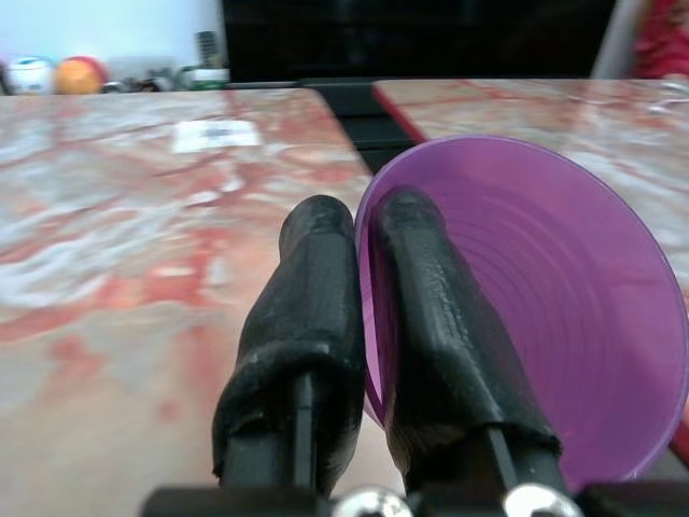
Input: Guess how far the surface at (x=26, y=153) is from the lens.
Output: 19.1 inches
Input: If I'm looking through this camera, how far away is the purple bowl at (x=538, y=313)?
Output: 5.0 inches
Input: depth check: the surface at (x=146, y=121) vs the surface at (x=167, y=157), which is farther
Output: The surface at (x=146, y=121)
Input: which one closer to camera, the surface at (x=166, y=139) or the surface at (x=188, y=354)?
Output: The surface at (x=188, y=354)
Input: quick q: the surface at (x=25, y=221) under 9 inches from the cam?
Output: No
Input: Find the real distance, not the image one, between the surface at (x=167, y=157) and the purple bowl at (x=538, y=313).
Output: 18.0 inches
